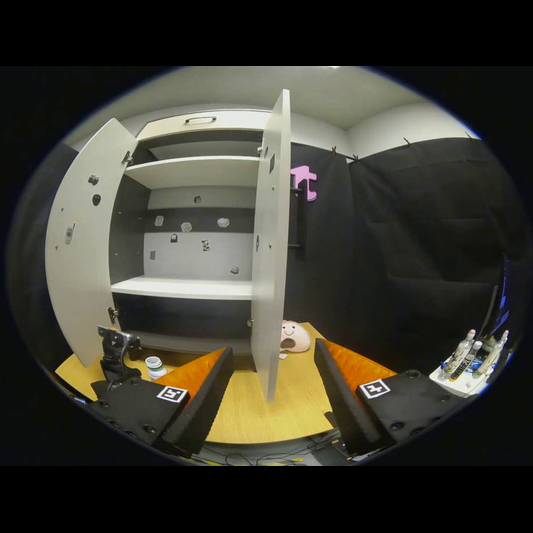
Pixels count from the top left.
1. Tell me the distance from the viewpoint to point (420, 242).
about 681 millimeters
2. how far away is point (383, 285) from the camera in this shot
about 894 millimeters
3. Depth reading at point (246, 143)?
about 555 millimeters
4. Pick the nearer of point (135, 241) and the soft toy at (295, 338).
point (135, 241)
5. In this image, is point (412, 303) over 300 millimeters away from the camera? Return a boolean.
true
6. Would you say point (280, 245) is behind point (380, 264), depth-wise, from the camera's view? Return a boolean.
false
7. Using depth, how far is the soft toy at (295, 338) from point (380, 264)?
about 702 millimeters
